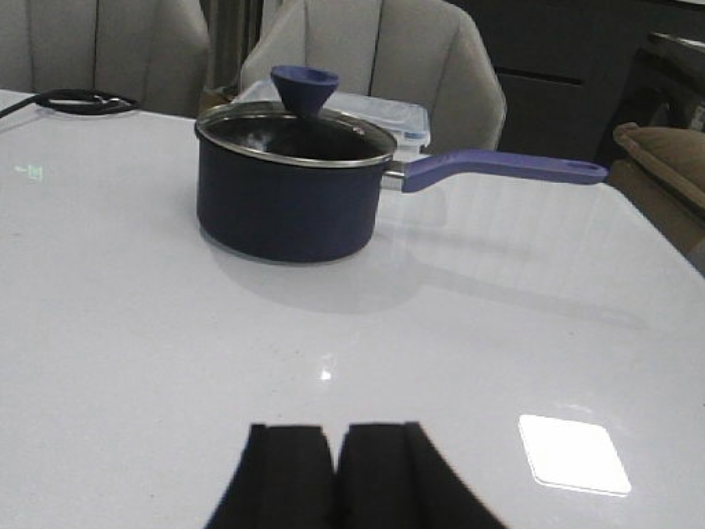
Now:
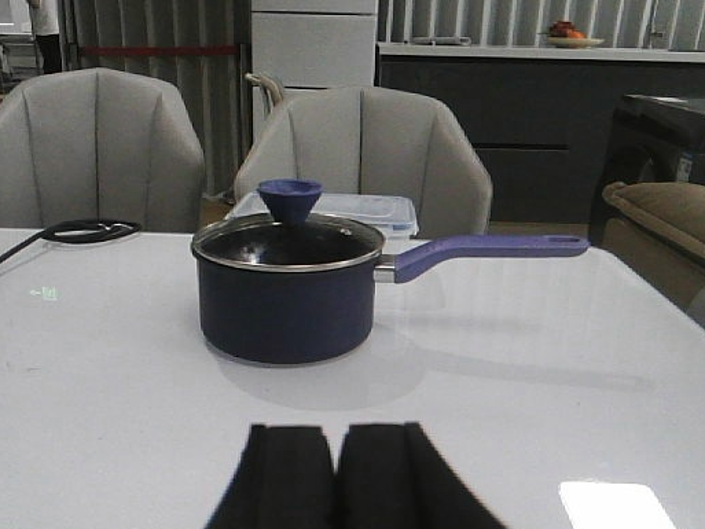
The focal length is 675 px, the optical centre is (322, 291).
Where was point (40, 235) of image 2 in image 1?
[33, 100]
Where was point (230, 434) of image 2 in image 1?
[220, 324]
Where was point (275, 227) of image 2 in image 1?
[284, 117]
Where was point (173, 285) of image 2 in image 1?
[170, 168]
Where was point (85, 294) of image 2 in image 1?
[78, 167]
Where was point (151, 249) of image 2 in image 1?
[149, 129]
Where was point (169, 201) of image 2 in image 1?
[169, 84]
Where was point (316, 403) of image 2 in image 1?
[308, 303]
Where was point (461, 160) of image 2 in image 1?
[478, 77]
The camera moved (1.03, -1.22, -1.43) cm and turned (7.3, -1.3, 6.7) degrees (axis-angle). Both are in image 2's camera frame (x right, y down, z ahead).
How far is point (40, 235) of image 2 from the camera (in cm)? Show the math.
Match in image 1: (33, 100)
Lens distortion: small
With the camera's turn undone = (33, 100) rotated by (-7.3, 1.3, -6.7) degrees = (43, 224)
Shift in y = 224 - 235 = -11 px
Pixels from centre = 224 - 291 = -67 px
Depth = (focal length × move down - pixels from centre × move ahead) / shift = (675 × (-1.22) - (-67) × (-1.43)) / (-11) = (-823.5 - 95.81) / (-11) = -919.31 / (-11) = 83.6 cm
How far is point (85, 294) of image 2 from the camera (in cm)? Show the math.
Match in image 1: (78, 167)
Lens distortion: small
With the camera's turn undone = (78, 167) rotated by (-7.3, 1.3, -6.7) degrees = (91, 282)
Shift in y = 282 - 294 = -12 px
Pixels from centre = 282 - 291 = -9 px
Depth = (focal length × move down - pixels from centre × move ahead) / shift = (675 × (-1.22) - (-9) × (-1.43)) / (-12) = (-823.5 - 12.87) / (-12) = -836.37 / (-12) = 69.7 cm
